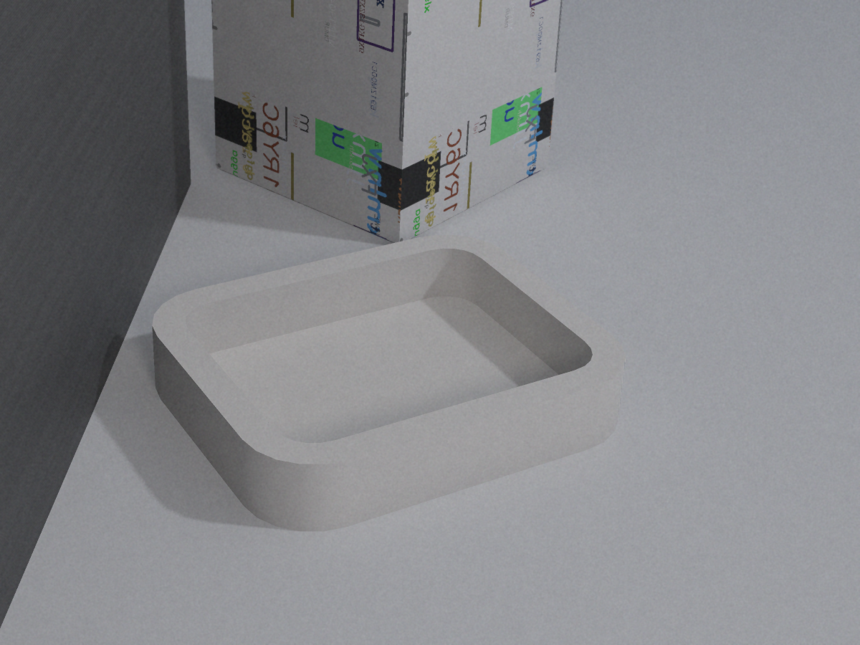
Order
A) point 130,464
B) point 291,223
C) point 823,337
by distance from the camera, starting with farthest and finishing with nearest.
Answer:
point 291,223, point 823,337, point 130,464

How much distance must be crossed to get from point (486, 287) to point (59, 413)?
0.375 feet

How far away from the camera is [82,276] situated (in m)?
0.336

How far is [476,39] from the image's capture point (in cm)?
42.2

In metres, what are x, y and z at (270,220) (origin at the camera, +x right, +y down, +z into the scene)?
(-0.044, -0.028, 0.438)

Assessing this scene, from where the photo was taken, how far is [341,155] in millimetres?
428

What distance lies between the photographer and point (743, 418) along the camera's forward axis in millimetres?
363

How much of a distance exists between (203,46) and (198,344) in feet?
0.740

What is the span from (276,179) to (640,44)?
0.590ft

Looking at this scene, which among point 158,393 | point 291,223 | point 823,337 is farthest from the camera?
point 291,223

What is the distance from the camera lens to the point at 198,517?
12.70 inches

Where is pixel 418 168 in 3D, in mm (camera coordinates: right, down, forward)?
(-3, -41, 422)

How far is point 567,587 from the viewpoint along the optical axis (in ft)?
1.013

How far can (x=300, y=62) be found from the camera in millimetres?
425

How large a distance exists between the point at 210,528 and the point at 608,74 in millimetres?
278

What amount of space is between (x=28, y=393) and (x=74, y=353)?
0.111 ft

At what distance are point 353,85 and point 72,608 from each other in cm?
17.2

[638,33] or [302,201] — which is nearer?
[302,201]

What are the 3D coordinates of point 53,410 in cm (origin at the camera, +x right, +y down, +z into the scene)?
(-7.6, 1.8, 31.9)

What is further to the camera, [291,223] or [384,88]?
[291,223]

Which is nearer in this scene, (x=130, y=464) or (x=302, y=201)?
(x=130, y=464)

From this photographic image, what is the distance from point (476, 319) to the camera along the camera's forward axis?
0.390 meters

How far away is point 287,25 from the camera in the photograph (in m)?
0.423
